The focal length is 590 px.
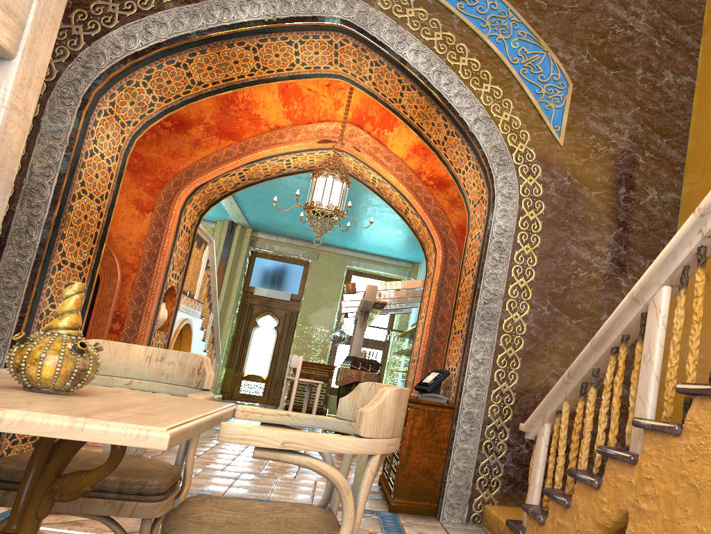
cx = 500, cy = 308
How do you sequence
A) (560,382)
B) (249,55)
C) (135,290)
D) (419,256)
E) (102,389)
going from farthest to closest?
(419,256) → (135,290) → (249,55) → (560,382) → (102,389)

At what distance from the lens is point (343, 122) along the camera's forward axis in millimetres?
7802

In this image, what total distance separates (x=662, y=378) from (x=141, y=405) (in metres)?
5.08

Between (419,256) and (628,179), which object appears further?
(419,256)

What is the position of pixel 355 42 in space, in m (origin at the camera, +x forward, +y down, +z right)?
(5.80, -2.62, -1.45)

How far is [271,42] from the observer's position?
5.68m

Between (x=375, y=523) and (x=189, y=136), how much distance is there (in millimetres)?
6187

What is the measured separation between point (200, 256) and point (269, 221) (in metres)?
4.49

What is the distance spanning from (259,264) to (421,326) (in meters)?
8.45

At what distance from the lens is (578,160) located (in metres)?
6.11

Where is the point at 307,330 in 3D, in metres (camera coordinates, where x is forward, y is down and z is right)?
(15.73, 0.56, -5.05)

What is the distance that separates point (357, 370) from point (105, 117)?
17.3 ft

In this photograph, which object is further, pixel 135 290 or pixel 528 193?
pixel 135 290

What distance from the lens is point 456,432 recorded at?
5423mm

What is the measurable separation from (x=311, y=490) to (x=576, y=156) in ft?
13.9

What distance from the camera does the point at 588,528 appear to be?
345 cm

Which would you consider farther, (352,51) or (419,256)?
(419,256)

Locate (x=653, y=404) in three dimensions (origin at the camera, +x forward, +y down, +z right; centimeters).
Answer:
(317, 51, 84)

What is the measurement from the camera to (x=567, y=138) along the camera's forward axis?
6.11 metres

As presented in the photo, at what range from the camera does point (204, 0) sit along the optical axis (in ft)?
17.3

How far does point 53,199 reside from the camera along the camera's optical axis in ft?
15.8

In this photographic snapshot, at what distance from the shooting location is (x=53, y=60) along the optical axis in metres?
4.90

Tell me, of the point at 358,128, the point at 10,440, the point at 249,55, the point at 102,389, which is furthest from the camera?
the point at 358,128
